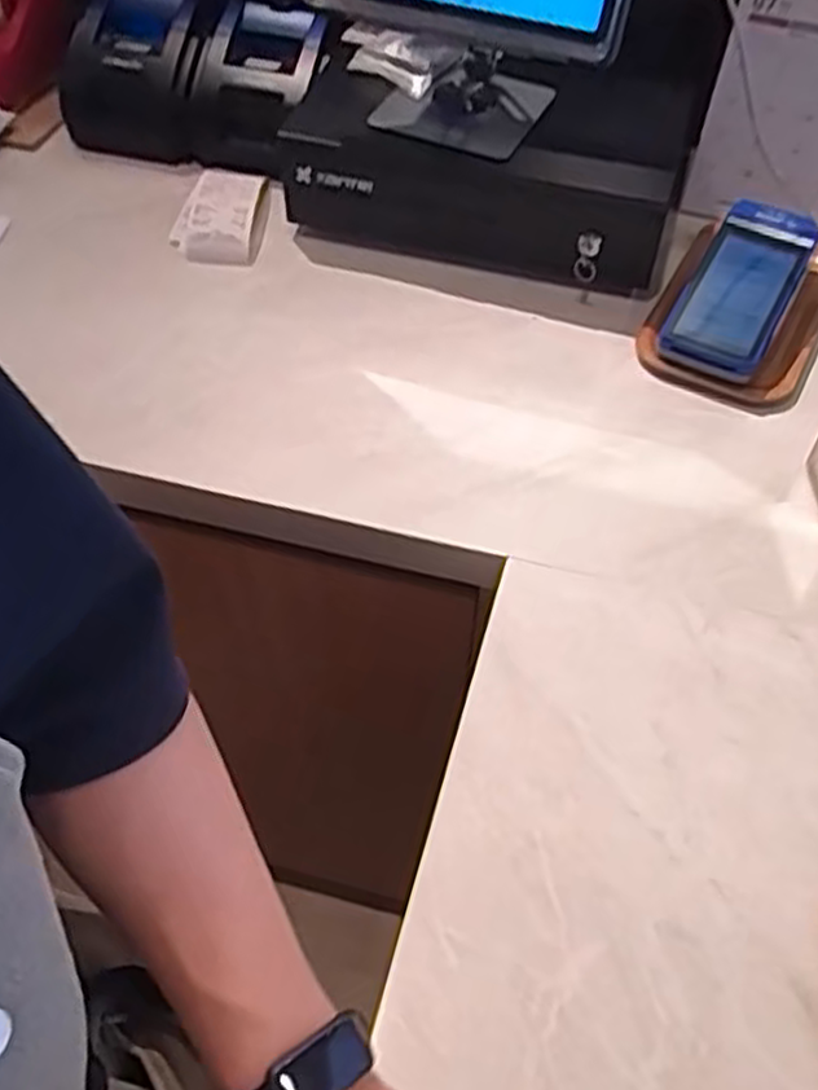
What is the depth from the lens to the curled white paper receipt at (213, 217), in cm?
84.1
